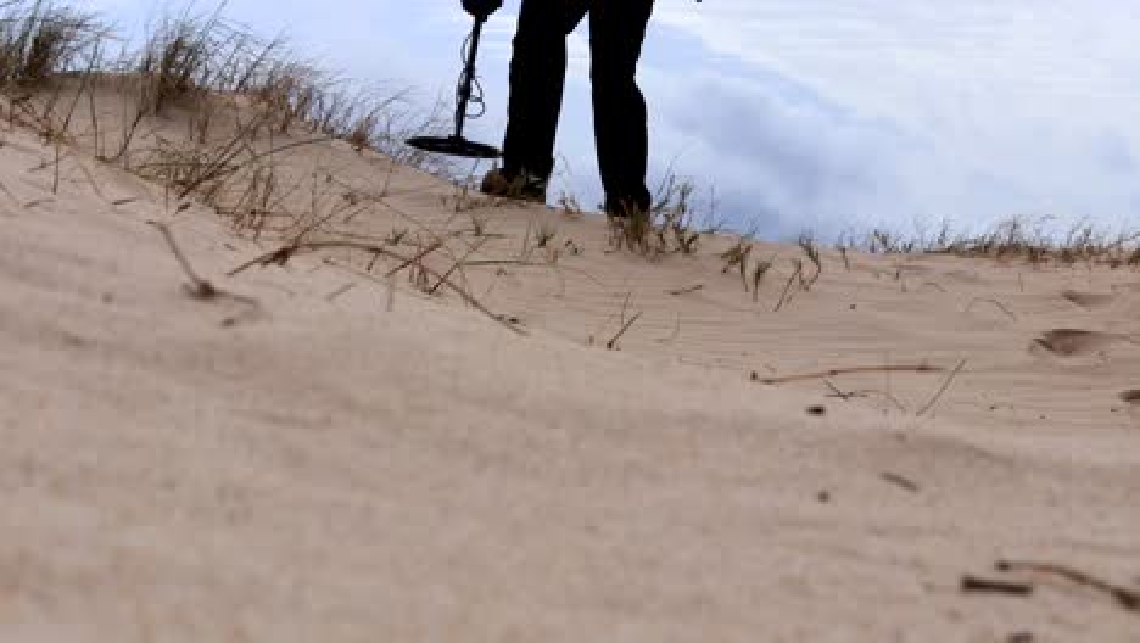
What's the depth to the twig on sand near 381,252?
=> I'd say 438 cm.
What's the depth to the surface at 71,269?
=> I'd say 396 cm.
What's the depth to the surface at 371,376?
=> I'd say 382 cm.
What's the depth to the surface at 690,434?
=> I'd say 387 cm.
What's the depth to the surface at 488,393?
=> I'd say 385 cm.
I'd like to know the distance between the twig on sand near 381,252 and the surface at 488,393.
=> Around 63 cm.
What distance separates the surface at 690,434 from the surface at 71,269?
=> I get 116 cm.
